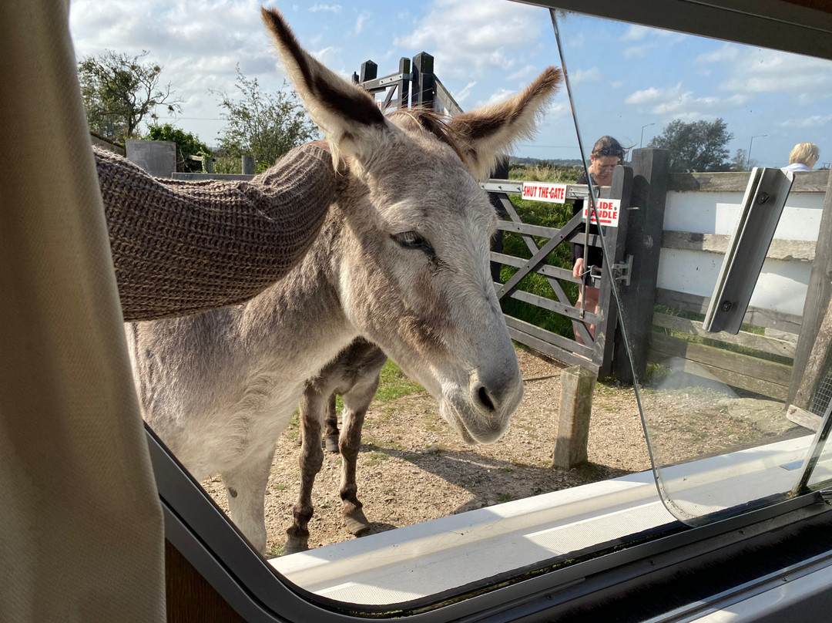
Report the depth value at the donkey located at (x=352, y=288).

105.9 cm

